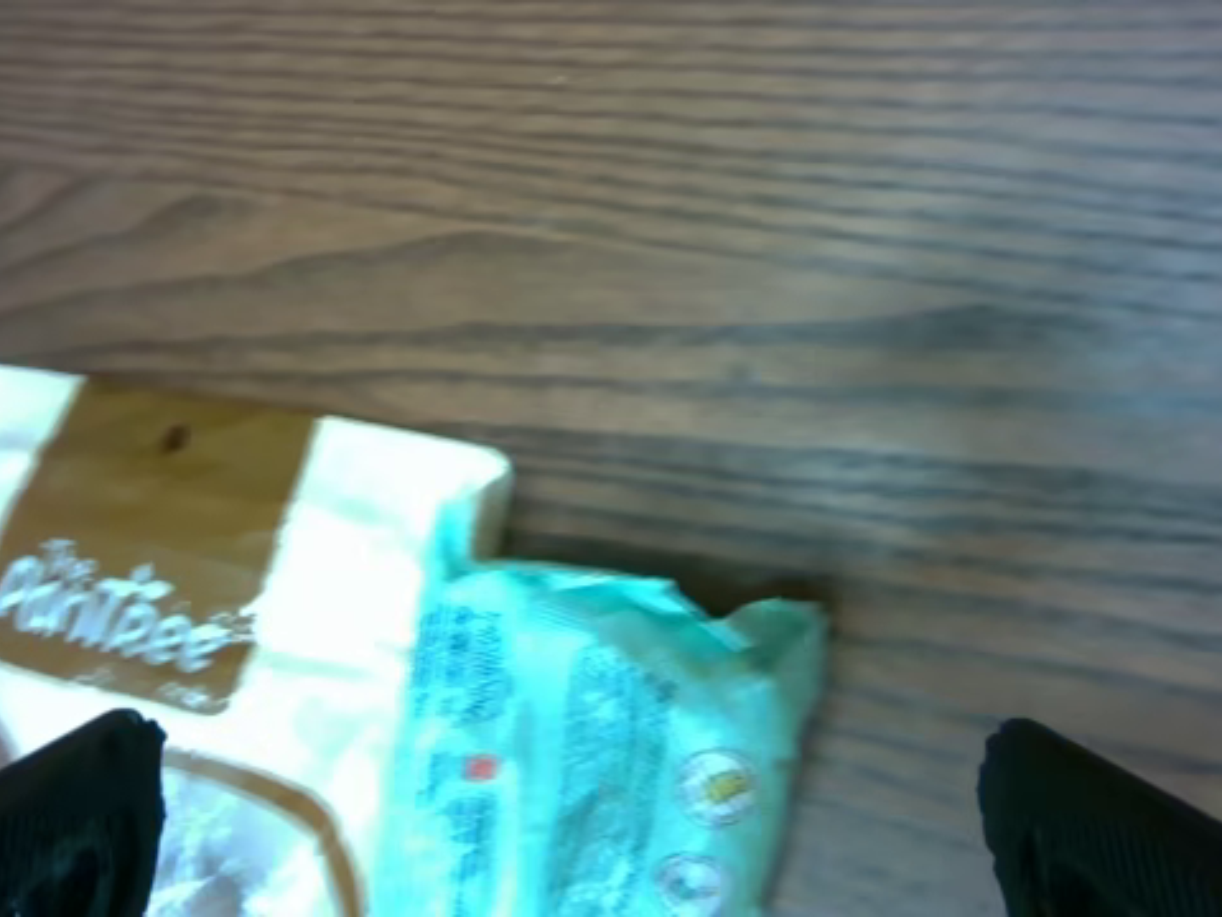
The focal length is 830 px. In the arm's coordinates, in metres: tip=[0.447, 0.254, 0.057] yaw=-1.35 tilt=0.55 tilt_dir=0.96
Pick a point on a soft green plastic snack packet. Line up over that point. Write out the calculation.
Soft green plastic snack packet: pixel (607, 711)
Where the gripper would land: (675, 678)
Gap right in the image ≈ -0.012 m
Gap up in the image ≈ -0.008 m
Image right, in the arm's axes = (cos(yaw), sin(yaw)) = (cos(-1.35), sin(-1.35)) = (0.219, -0.976)
Image up, in the arm's axes = (-sin(yaw), cos(yaw)) = (0.976, 0.219)
Move = gap right × image right + gap up × image up = -0.012 × (0.219, -0.976) + (-0.008) × (0.976, 0.219) = (-0.010, 0.010) m
Goal = tip + move = (0.447, 0.254) + (-0.010, 0.010) = (0.437, 0.264) m
Distance to move = √((-0.010)² + 0.010²) = 0.014 m
Lined up before moving (within 0.02 m)? 0.014 < 0.02, so yes
